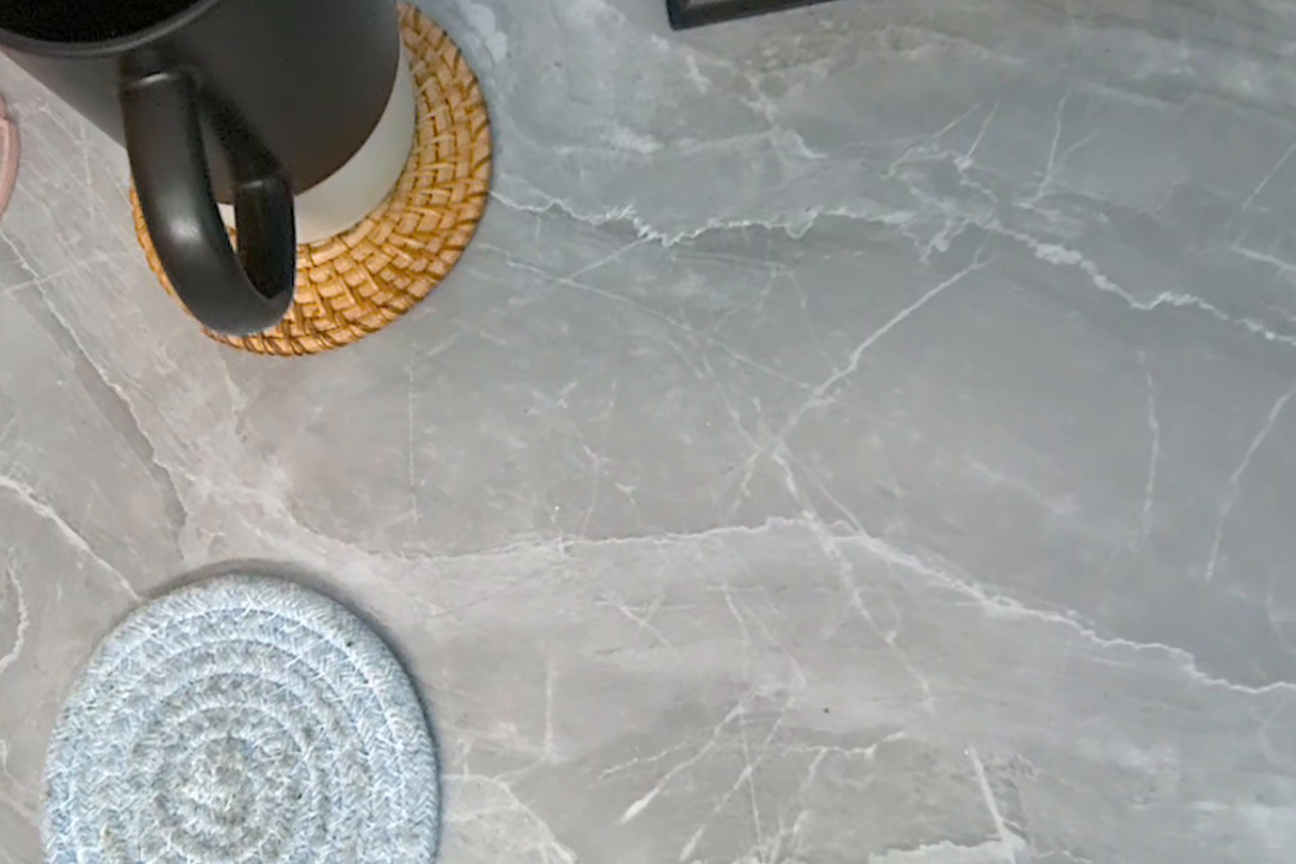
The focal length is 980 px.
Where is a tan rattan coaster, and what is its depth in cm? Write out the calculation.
Position in the image: (365, 272)
Edge pixels: (300, 355), (468, 65)
Span in pixels = √((468 - 300)² + (355 - 65)²) = 335 px
Real span ≈ 9.2 cm
Distance = focal length × real span / span in pixels = 980 × 9.2 / 335 = 26.9 cm
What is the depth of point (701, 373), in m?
0.264
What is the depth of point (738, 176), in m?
0.272
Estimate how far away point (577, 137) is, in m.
0.280
